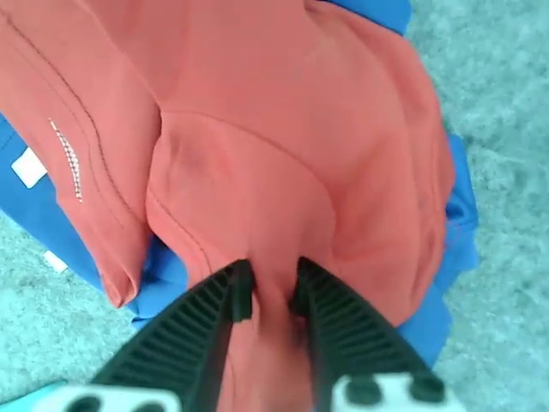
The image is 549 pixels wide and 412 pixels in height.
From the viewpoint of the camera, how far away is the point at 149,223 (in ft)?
0.550

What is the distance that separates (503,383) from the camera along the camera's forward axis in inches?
8.29

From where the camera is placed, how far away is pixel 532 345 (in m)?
0.200

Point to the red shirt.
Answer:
(282, 155)

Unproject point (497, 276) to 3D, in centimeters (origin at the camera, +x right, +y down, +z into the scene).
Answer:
(11.0, 3.5, 18.5)

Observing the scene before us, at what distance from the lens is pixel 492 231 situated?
177mm

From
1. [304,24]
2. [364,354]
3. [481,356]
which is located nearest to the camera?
[364,354]

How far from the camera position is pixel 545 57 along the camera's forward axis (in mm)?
149

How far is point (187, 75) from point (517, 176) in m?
0.143

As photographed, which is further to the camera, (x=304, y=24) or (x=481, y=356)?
(x=481, y=356)

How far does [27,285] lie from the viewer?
0.662ft

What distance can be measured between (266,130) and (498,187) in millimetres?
105

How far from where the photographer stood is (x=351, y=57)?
14.0cm

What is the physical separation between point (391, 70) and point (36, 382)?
0.811 feet

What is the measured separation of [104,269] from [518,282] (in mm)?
192

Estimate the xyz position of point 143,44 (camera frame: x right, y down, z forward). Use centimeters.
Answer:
(-4.6, -5.9, 14.7)

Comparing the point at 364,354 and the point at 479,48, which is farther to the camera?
the point at 479,48

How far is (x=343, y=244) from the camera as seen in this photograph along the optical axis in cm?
15.2
